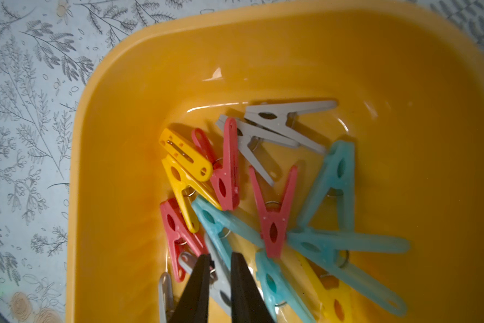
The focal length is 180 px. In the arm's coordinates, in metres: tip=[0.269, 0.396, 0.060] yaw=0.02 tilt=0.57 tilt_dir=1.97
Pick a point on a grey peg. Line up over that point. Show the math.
Grey peg: pixel (222, 287)
Where the gripper would land: (232, 238)
Gap right in the picture: about -0.006 m
Gap up in the picture: about -0.030 m
Picture right, in the arm's axes = (cos(yaw), sin(yaw)) = (cos(0.02), sin(0.02)) = (1.000, 0.020)
Picture up, in the arm's axes = (-sin(yaw), cos(yaw)) = (-0.020, 1.000)
Move = gap right * picture right + gap up * picture up = -0.006 * (1.000, 0.020) + (-0.030) * (-0.020, 1.000) = (-0.005, -0.030) m
Target = tip + move = (0.269, 0.396) + (-0.005, -0.030) = (0.264, 0.366) m
Distance to move = sqrt((-0.005)^2 + (-0.030)^2) = 0.030 m
Lined up before moving (within 0.02 m)? 0.030 >= 0.02, so no
